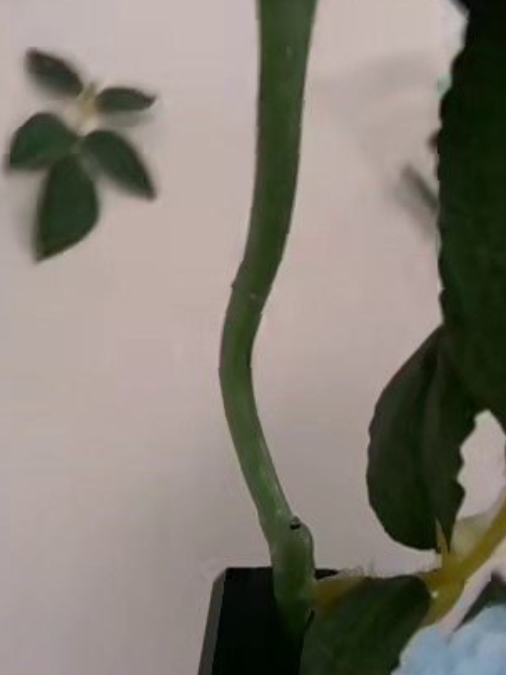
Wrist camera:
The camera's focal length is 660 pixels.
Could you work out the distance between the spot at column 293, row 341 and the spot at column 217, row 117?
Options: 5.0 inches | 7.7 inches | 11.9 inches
7.7 inches
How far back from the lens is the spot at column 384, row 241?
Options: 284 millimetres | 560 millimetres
560 millimetres
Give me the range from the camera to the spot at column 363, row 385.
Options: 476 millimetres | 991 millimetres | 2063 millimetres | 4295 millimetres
476 millimetres
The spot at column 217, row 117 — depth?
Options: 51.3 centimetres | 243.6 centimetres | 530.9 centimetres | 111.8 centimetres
51.3 centimetres
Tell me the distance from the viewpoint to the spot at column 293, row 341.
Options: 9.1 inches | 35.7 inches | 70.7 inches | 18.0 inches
18.0 inches
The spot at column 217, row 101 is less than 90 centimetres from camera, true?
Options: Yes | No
Yes
